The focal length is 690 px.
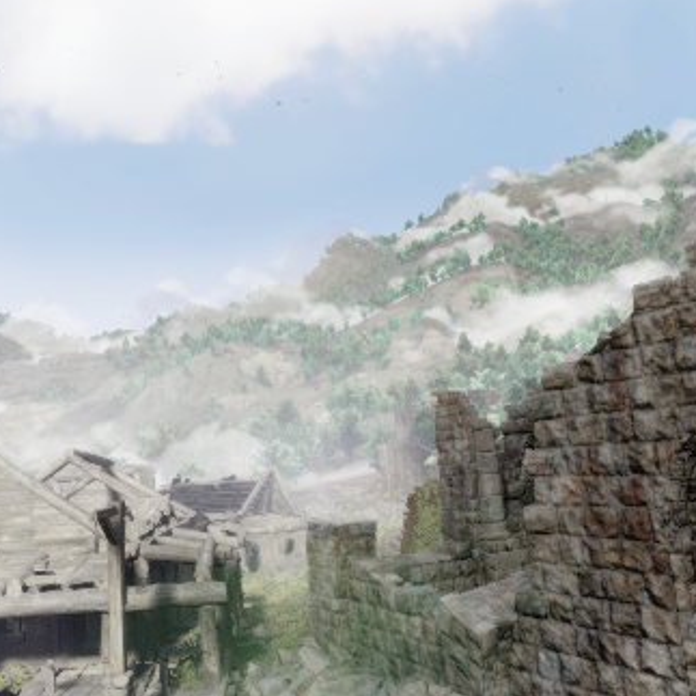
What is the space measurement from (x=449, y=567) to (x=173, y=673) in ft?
25.0

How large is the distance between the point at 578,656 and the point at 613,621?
3.12 ft

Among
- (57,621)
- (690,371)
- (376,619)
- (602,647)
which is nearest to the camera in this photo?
(690,371)

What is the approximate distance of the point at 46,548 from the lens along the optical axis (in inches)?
739

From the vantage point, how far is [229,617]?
18864 millimetres

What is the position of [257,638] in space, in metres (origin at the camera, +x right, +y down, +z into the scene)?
(-2.81, 8.85, 20.52)

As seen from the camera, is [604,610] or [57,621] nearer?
[604,610]

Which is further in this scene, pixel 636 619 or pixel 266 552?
pixel 266 552

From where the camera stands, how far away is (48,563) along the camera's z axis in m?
17.7

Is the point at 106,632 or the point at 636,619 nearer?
the point at 636,619

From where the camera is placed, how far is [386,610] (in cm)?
1532

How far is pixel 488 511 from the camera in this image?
63.6 feet

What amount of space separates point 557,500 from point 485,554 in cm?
798

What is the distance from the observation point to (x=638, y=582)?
10541 mm

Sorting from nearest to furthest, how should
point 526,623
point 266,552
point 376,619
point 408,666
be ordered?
point 526,623 < point 408,666 < point 376,619 < point 266,552

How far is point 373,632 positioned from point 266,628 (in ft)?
24.2

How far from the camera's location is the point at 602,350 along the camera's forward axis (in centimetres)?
1122

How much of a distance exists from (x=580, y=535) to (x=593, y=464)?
119 cm

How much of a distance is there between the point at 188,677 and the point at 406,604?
20.0 feet

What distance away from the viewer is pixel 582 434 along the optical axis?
11.4 metres

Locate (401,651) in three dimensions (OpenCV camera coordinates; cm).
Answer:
(108, 656, 1482)

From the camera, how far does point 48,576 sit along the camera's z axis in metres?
16.9

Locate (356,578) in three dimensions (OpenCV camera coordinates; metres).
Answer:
(0.13, 5.51, 16.28)
